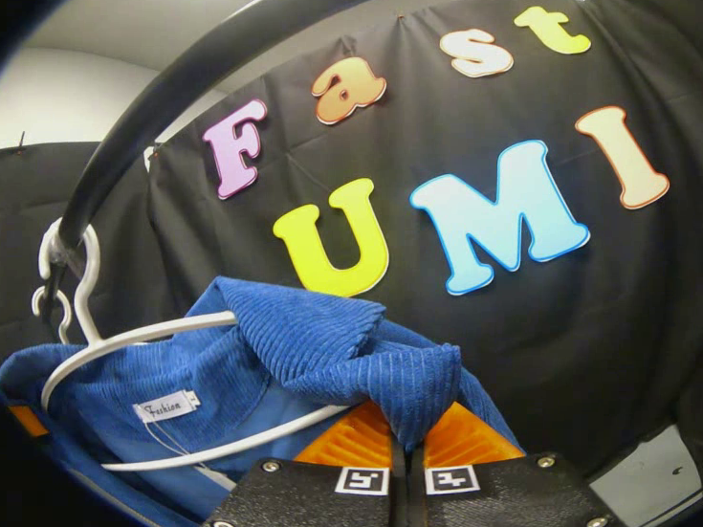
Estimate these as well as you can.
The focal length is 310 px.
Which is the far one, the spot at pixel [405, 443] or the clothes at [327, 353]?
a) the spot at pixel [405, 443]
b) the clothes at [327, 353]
b) the clothes at [327, 353]

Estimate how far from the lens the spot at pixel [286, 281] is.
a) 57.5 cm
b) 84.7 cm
b) 84.7 cm

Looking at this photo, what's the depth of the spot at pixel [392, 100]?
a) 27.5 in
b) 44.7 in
a) 27.5 in

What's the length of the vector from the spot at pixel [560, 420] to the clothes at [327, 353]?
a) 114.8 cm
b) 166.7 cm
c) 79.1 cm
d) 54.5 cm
c) 79.1 cm

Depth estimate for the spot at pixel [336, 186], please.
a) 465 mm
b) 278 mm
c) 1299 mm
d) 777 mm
d) 777 mm

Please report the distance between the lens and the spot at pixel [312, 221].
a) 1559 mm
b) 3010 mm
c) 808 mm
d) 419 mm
c) 808 mm

